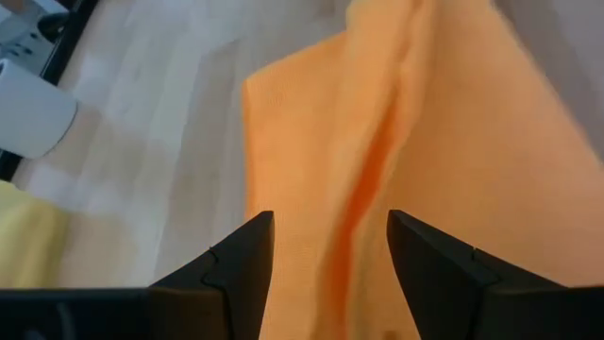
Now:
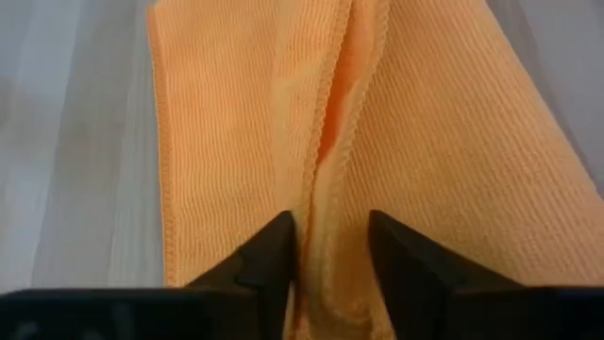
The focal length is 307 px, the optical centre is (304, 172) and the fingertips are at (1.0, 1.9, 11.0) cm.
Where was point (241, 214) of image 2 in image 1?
[306, 252]
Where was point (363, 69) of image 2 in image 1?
[401, 136]
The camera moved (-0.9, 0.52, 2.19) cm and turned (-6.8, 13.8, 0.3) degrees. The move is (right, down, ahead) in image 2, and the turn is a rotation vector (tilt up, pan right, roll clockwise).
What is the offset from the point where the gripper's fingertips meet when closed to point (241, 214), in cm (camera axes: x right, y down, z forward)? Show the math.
Match in image 1: (306, 252)
Lens distortion: small
Corrected for the turn = (306, 252) rotated by (6.8, -13.8, -0.3) degrees = (232, 216)
Shift in x = 232 - 241 = -9 px, too small to triangulate
Estimated depth ≈ 13.6 cm
Right of the camera = (x - centre x) · depth / focal length = (241 - 304) · 13.6 / 307 = -2.8 cm
Down from the camera = (y - centre y) · depth / focal length = (214 - 172) · 13.6 / 307 = 1.9 cm
Offset = (right, down, depth) - fingertips = (-2.8, 1.9, 13.6) - (1.0, 1.9, 11.0) = (-3.8, 0.0, 2.6) cm
Between the fingers? no
